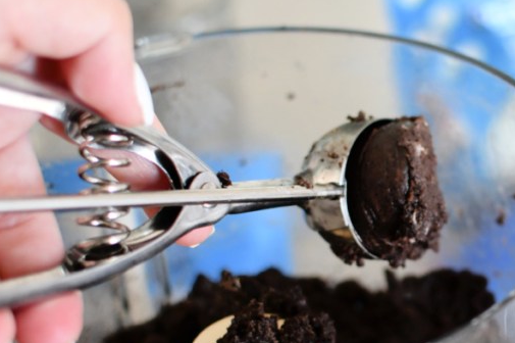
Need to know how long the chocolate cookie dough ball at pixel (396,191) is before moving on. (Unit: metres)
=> 0.036 metres
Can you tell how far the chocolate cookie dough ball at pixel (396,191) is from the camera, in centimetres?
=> 39.8 centimetres
